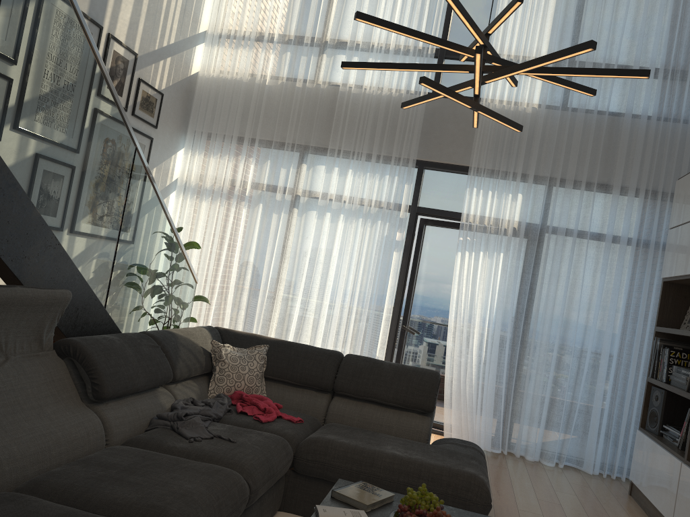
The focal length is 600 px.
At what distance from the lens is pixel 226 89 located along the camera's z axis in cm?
587

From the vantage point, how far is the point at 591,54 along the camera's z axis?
5.20 m

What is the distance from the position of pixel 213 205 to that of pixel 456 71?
3.83 m

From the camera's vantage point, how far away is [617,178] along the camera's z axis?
201 inches

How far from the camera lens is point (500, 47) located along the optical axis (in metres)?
5.35

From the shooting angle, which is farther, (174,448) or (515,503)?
(515,503)

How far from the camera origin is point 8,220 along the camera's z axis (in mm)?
2412

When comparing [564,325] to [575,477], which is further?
[564,325]

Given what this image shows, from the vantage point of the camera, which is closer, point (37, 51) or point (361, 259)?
point (37, 51)

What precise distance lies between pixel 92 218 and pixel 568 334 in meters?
3.88

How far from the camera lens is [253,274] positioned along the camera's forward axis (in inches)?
224

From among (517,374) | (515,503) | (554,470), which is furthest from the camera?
(517,374)

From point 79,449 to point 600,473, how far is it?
4.38 metres

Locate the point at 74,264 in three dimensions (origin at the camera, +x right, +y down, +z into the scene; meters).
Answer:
(-1.29, 0.03, 2.86)

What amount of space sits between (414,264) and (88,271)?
11.3 feet

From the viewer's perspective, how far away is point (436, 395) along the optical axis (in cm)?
371

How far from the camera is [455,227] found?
5.73 meters

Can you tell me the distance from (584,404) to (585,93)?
11.3 ft

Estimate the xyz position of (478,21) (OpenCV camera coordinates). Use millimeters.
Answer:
(1280, -2279, 5750)

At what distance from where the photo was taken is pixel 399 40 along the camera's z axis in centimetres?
567

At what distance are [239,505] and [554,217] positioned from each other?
13.0ft

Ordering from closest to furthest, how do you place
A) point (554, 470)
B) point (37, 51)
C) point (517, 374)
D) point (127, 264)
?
point (37, 51), point (127, 264), point (554, 470), point (517, 374)

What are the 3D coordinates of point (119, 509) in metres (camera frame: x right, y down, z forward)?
(-0.72, 0.80, 1.90)
